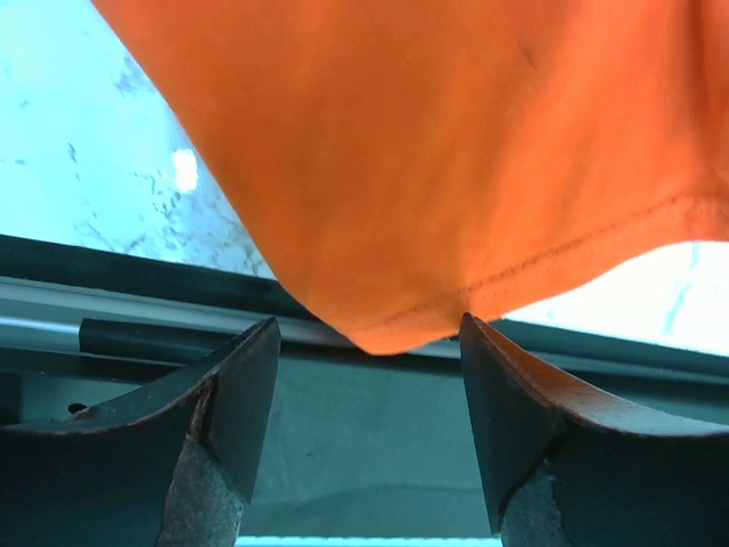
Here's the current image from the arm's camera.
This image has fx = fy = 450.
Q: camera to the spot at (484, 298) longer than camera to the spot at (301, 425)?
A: nope
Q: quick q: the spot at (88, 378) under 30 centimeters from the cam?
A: yep
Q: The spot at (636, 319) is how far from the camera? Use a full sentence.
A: The camera is separated from the spot at (636, 319) by 16.9 centimeters.
